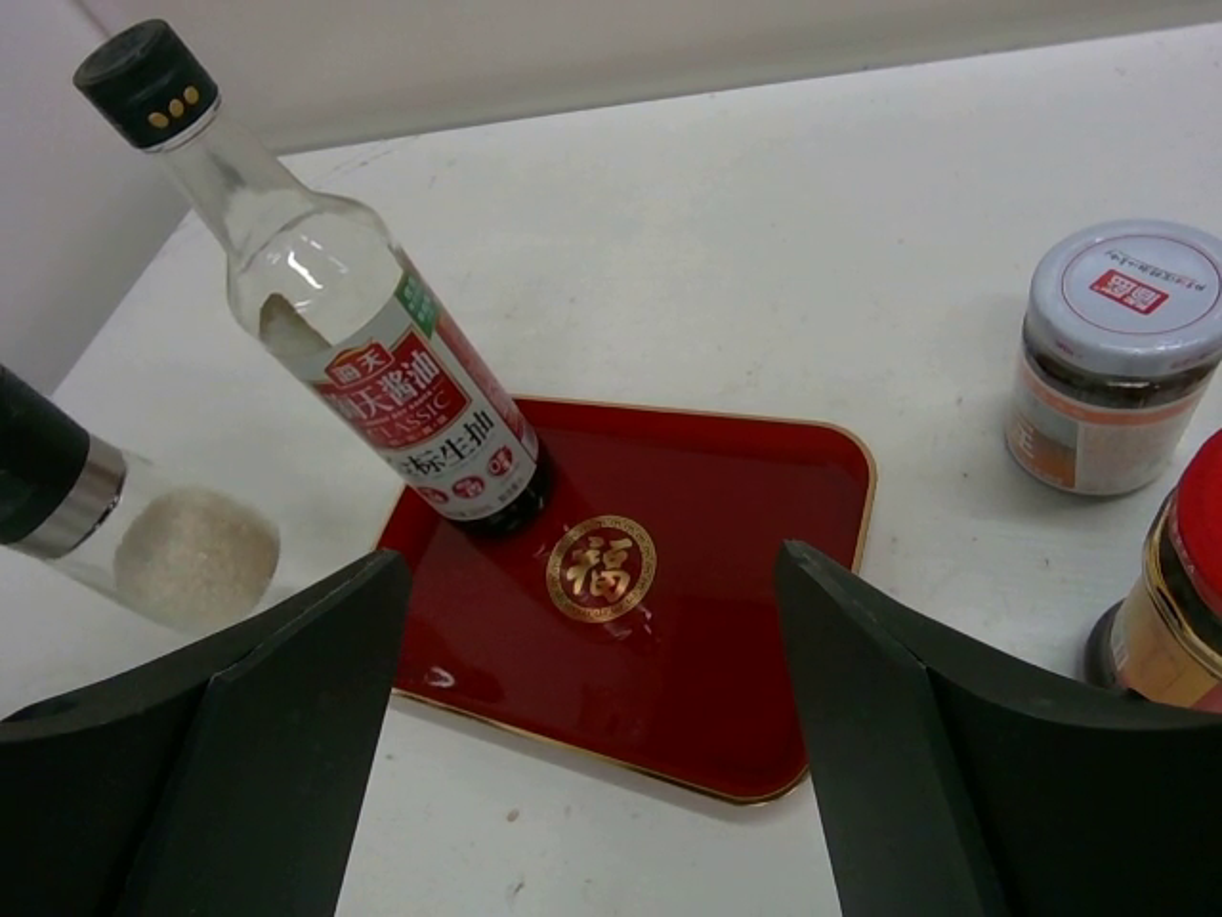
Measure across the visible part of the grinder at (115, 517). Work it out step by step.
Actual size ≈ 5.2 cm
Edges: (80, 584), (146, 459)
Size in pixels = √((146 - 80)² + (584 - 459)²) = 141 px
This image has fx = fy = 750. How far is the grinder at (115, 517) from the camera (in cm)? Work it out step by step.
Depth = focal length · actual size / size in pixels = 750 · 5.2 / 141 = 27.7 cm
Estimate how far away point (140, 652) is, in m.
0.432
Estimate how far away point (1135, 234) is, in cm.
25.5
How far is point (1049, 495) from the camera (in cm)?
31.2
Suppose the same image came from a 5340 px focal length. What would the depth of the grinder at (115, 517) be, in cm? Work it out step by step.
Depth = focal length · actual size / size in pixels = 5340 · 5.2 / 141 = 196.9 cm
